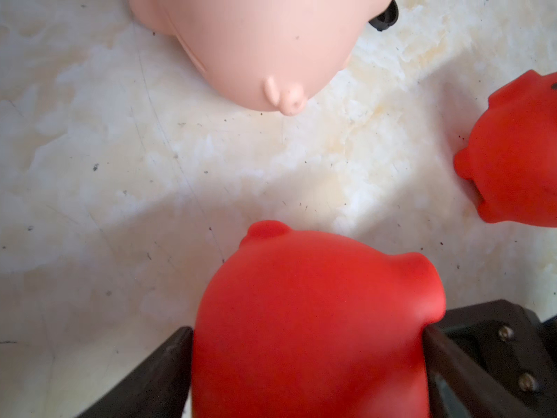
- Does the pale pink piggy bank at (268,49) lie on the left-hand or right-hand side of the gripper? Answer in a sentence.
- Relative to my fingers, the pale pink piggy bank at (268,49) is on my left.
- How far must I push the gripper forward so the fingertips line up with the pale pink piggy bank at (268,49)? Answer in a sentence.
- For the fingertips to be even with the pale pink piggy bank at (268,49), the arm must advance 5.4 centimetres.
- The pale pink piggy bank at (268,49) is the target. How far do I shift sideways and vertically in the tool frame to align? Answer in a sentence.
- To line the gripper up with the pale pink piggy bank at (268,49) in its own frame, it should move 1.6 centimetres left and 9.9 centimetres up.
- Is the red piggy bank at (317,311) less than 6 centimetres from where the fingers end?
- Yes
